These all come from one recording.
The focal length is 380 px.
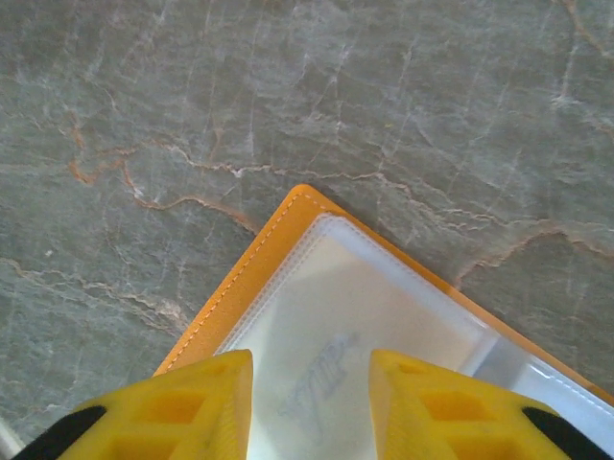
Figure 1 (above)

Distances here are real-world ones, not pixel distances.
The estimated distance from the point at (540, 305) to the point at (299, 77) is 0.11 meters.
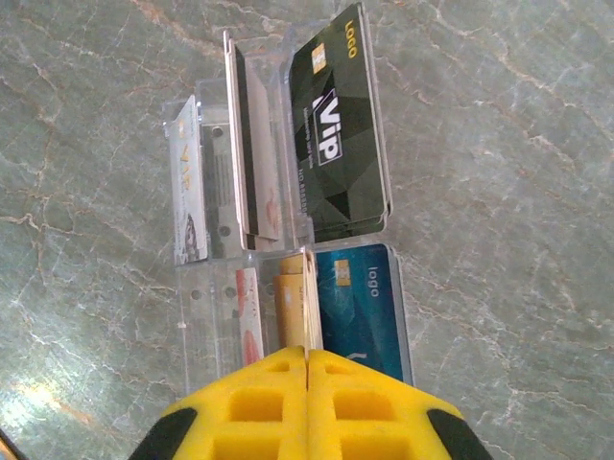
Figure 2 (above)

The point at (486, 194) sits 0.27 meters from the camera.
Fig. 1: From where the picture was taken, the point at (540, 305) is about 0.11 meters away.
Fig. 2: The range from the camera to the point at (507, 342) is 0.26 meters.
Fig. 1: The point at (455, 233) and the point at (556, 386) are 0.05 meters apart.
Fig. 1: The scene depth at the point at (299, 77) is 0.14 meters.
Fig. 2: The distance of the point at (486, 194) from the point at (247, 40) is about 0.20 meters.
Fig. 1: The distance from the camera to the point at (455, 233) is 0.12 meters.
